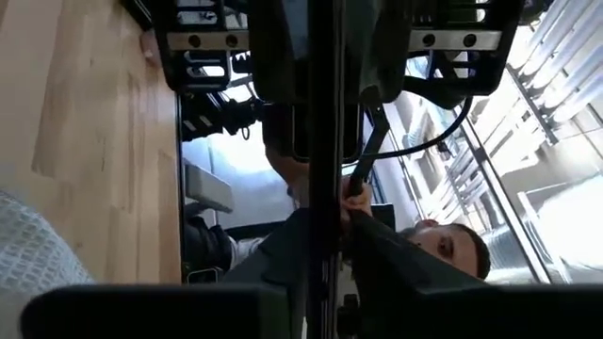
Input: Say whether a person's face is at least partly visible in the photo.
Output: Yes, partly visible
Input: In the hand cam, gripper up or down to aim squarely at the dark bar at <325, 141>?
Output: up
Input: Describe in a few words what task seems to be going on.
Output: Handling or adjusting black equipment
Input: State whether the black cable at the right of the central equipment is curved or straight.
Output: Curved
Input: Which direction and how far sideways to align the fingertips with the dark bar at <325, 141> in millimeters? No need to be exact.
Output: left: 4
